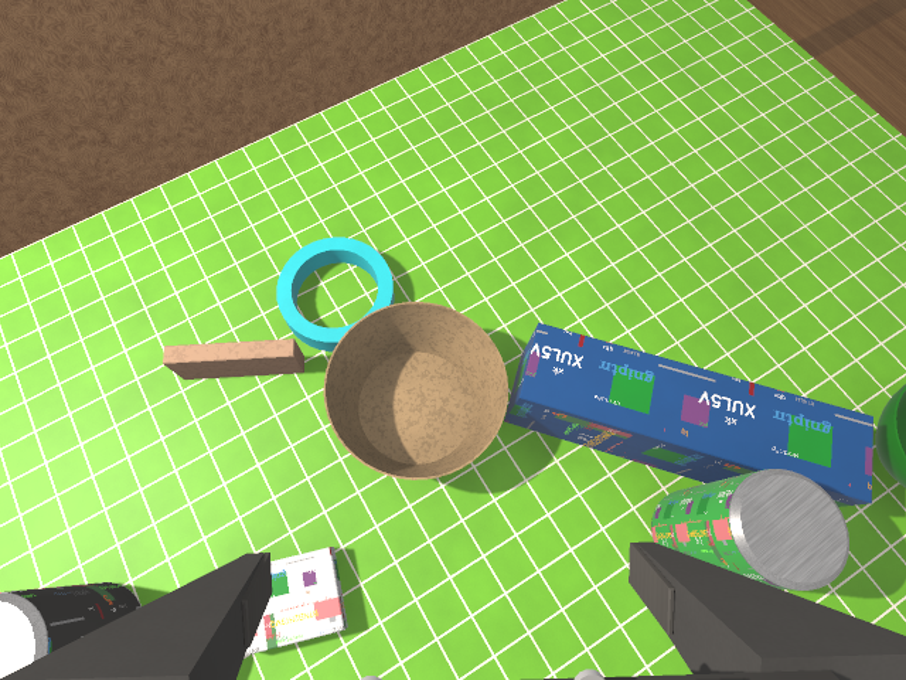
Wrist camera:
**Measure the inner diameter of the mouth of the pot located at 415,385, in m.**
0.132

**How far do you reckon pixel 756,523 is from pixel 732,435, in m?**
0.078

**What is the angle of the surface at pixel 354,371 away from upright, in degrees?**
17

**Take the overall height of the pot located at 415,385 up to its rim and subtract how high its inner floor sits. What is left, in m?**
0.061

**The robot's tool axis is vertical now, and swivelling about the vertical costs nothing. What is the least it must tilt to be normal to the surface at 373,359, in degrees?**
71

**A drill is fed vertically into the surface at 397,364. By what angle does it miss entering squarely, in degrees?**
1

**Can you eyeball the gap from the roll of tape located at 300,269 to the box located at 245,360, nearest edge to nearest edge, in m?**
0.011

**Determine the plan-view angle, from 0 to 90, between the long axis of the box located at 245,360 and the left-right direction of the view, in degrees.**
5

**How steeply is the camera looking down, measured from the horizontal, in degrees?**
69

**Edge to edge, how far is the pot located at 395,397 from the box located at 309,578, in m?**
0.069

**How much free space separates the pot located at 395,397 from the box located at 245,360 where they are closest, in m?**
0.038

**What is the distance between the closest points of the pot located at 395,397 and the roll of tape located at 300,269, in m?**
0.016

